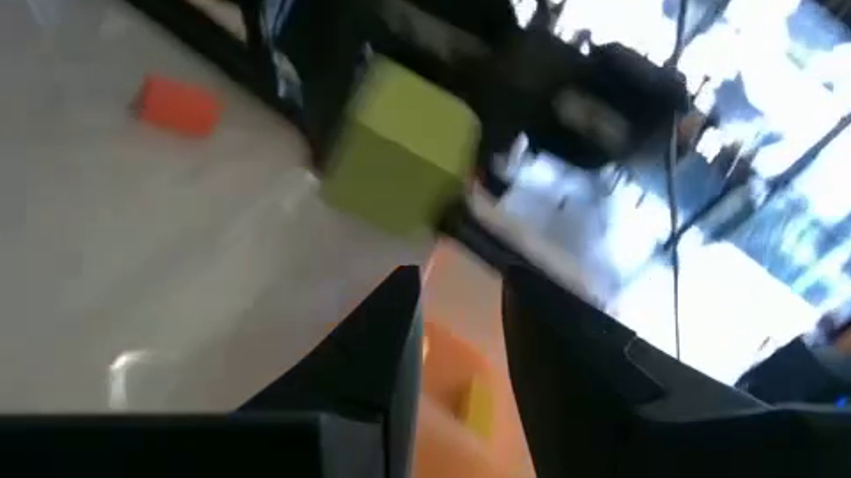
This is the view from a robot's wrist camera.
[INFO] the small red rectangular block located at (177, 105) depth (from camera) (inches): 18.9
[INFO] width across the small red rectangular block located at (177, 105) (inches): 1.7
